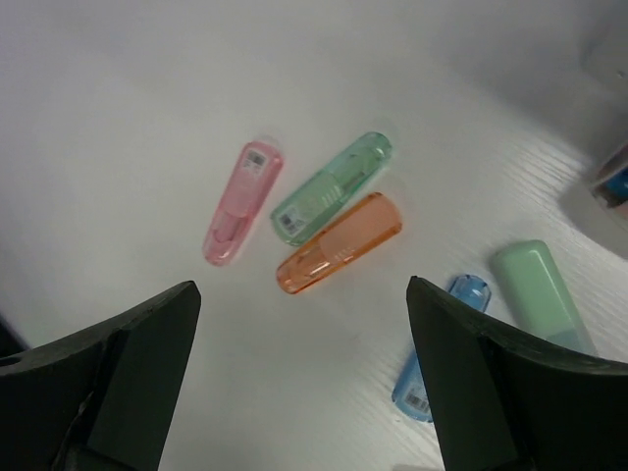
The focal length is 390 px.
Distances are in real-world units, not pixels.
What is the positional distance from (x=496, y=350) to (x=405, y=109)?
17.2 cm

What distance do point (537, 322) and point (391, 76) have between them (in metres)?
0.154

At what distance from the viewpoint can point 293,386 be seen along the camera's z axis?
0.805 ft

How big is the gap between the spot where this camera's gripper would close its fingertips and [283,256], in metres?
0.099

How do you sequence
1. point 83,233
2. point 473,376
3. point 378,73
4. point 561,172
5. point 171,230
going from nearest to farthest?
point 473,376 < point 561,172 < point 378,73 < point 171,230 < point 83,233

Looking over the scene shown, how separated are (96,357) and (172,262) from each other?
20.4 centimetres

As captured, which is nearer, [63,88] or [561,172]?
[561,172]

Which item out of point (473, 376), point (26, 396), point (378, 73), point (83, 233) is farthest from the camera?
point (83, 233)

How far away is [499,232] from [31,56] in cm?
38.4

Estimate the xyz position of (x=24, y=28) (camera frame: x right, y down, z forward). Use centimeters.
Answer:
(-24.5, -17.6, 32.3)

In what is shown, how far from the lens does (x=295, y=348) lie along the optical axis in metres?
0.245

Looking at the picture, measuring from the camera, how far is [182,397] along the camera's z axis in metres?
0.274

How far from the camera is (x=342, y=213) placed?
0.760 feet

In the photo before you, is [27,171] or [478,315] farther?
[27,171]

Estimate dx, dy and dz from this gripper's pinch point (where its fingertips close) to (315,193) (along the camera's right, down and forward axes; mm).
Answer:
(5, -45, 78)

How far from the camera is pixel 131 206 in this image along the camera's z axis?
0.943ft

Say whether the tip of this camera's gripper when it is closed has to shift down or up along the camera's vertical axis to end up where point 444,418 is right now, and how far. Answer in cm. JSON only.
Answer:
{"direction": "down", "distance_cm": 3.1}

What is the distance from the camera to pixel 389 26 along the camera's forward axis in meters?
0.224

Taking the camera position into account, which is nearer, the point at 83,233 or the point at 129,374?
the point at 129,374

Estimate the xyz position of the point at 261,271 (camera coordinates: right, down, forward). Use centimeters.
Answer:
(-3.5, 2.1, 25.2)

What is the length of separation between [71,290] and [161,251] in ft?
0.316

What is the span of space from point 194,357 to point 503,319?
0.655 ft

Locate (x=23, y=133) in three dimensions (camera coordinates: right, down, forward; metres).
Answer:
(-0.248, -0.089, 0.325)

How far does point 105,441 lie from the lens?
3.25 inches

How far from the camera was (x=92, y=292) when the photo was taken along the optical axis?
0.301 m

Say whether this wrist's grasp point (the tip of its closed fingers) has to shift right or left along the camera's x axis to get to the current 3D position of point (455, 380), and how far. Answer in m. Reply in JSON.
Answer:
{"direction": "right", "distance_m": 0.041}

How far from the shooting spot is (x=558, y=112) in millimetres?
196
